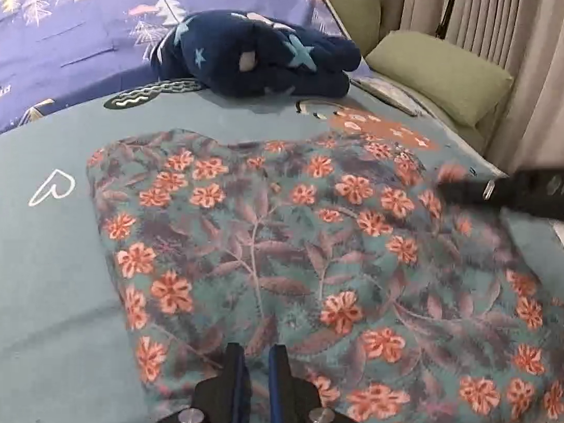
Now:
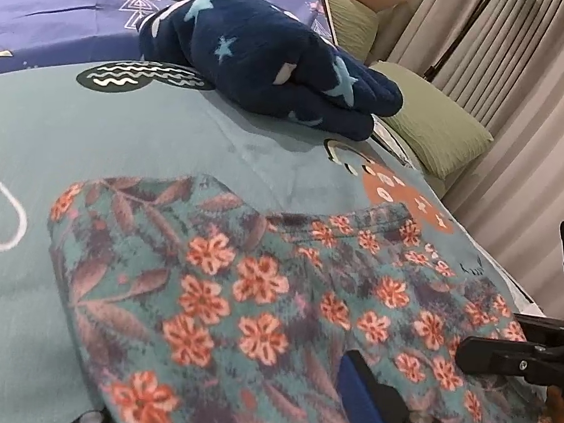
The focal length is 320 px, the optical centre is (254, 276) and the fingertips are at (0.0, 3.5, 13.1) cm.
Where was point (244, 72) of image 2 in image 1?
[215, 69]
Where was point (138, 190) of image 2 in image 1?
[138, 142]
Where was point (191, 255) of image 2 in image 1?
[167, 163]
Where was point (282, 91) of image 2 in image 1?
[253, 75]
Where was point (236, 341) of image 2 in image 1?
[187, 197]
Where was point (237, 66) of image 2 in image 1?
[210, 66]
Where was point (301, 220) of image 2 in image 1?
[255, 145]
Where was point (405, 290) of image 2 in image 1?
[331, 162]
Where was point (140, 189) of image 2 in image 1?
[139, 141]
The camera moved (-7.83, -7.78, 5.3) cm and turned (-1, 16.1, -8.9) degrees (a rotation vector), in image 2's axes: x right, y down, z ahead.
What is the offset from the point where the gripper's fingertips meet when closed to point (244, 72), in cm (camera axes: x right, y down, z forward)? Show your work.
Same point in image 1: (215, 69)
Lens distortion: noticeable, but triangulation still works here
With the camera's turn undone = (215, 69) rotated by (1, -16.1, 8.9) degrees = (154, 36)
Disparity in x = 154 − 244 = -90 px
Pixels from centre = 154 − 254 = -100 px
Depth = (focal length × move right − pixels from centre × move ahead) ÷ disparity = (320 × (-7.83) − (-100) × 5.3) ÷ (-90) = (-2505.6 − (-530)) ÷ (-90) = -1975.6 ÷ (-90) = 22.0 cm
Right of the camera ≈ -0.8 cm
Down from the camera ≈ -16.5 cm
From the fingertips = (right, down, depth) − fingertips = (-0.8, -16.5, 22.0) − (0.0, 3.5, 13.1) = (-0.8, -20.0, 8.9) cm
Between the fingers? no
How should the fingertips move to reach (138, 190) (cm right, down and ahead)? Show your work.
Same point in image 1: (138, 142)
Lens distortion: too large to triangulate
Estimated depth ≈ 11.7 cm
Right of the camera ≈ -4.6 cm
Down from the camera ≈ -3.4 cm
From the fingertips = (right, down, depth) − fingertips = (-4.6, -3.4, 11.7) − (0.0, 3.5, 13.1) = (-4.6, -6.9, -1.4) cm
Between the fingers? no
